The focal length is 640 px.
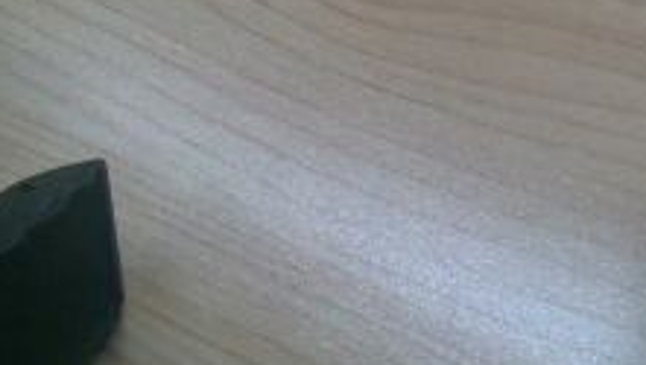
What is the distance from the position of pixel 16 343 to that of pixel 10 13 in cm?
8.4

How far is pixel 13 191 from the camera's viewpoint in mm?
77

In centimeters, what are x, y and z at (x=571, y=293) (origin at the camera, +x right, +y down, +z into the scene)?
(3.9, 1.8, 9.9)

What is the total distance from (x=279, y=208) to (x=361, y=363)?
0.028m

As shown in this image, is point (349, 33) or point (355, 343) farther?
point (349, 33)

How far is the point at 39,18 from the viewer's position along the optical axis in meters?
0.126

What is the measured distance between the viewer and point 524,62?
0.115m

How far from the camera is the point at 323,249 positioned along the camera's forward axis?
0.343ft

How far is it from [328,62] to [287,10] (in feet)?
0.048

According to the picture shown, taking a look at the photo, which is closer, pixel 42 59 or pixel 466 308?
pixel 466 308

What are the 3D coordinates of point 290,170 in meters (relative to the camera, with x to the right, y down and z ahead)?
(-0.005, -0.002, 0.110)

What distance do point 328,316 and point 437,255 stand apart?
0.065 ft

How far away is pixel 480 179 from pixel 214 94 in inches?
1.97

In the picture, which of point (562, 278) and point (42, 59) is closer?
point (562, 278)

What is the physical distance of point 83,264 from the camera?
78 mm

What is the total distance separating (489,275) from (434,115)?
3.0cm

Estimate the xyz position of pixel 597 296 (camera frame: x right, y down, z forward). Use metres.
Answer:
(0.044, 0.018, 0.098)

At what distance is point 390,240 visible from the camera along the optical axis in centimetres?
10.4

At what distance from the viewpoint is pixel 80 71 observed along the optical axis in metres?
0.121

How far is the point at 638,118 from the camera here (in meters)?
0.109

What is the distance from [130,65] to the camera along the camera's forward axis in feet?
0.396
